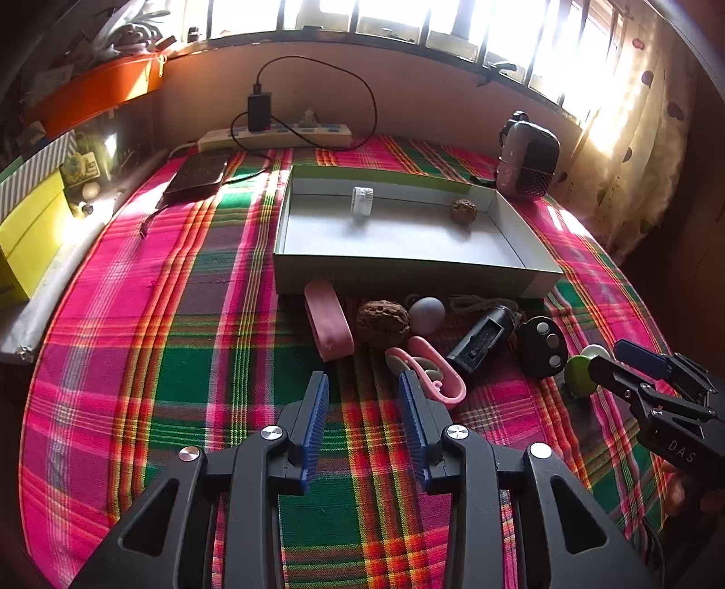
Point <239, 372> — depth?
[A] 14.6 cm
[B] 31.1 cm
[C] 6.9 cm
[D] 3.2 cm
A
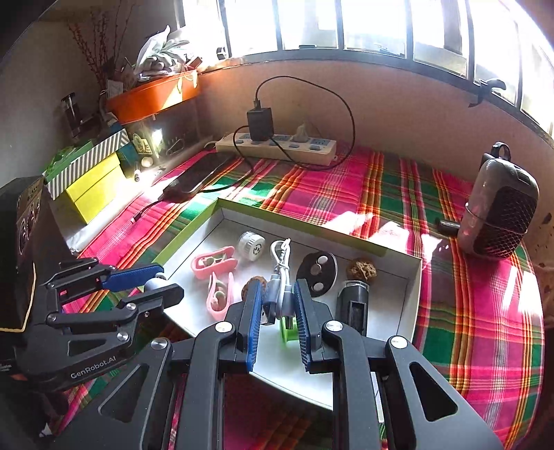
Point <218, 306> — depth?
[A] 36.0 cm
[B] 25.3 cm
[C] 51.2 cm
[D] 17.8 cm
D
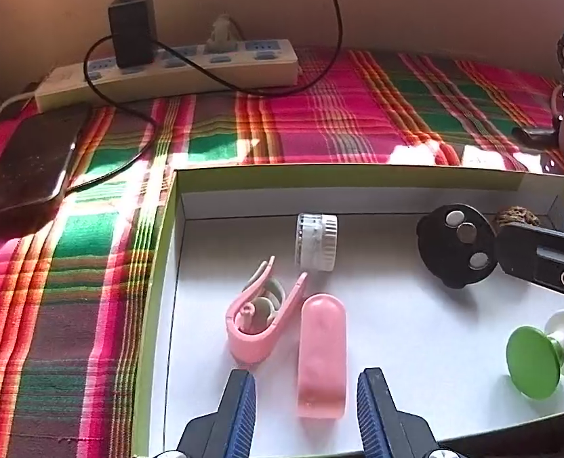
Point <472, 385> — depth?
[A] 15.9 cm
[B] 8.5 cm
A
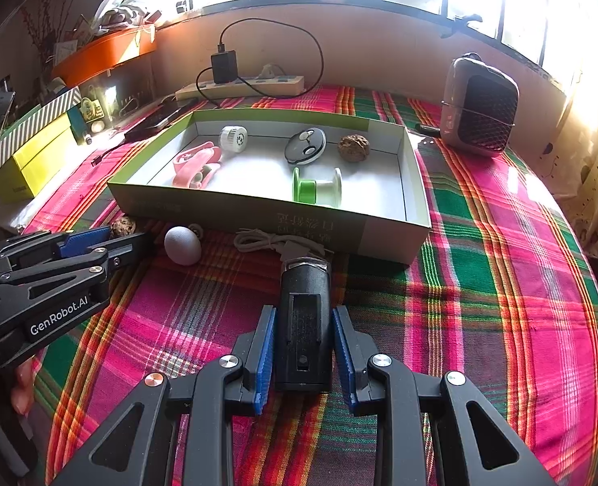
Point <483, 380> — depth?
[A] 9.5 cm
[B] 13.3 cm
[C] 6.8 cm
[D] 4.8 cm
A
